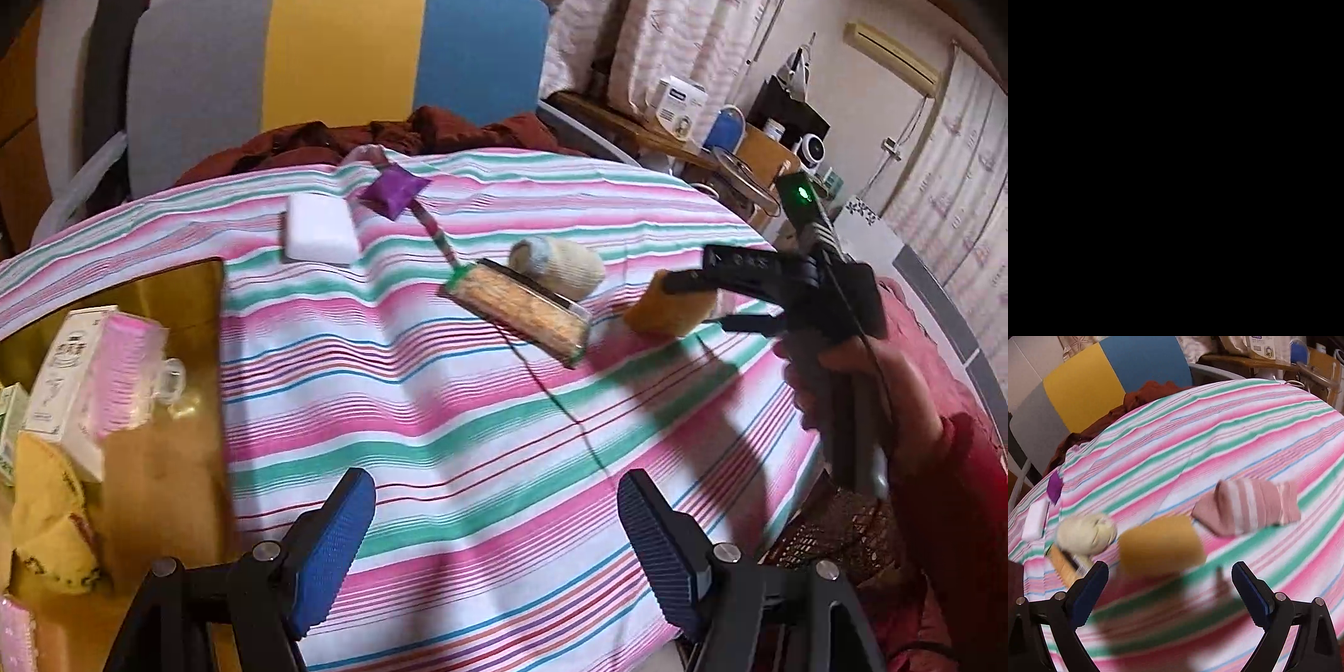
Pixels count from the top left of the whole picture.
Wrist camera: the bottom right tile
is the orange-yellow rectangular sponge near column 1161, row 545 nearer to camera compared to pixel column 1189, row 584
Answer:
yes
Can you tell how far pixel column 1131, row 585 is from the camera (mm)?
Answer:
145
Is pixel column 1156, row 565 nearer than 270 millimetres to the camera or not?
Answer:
yes
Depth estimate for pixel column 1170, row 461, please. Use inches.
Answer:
8.9
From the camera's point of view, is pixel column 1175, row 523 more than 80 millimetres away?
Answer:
yes
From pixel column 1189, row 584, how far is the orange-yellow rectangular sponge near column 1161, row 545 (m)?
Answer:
0.054
